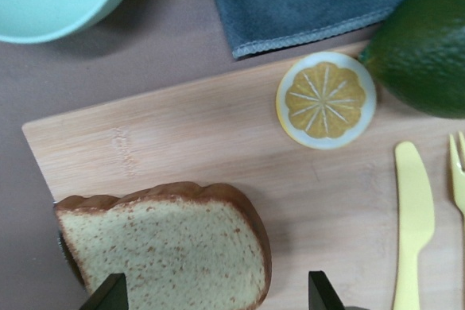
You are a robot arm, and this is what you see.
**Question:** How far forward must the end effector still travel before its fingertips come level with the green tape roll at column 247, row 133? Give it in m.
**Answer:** green tape roll not visible

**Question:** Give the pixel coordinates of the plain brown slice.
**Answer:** column 165, row 262

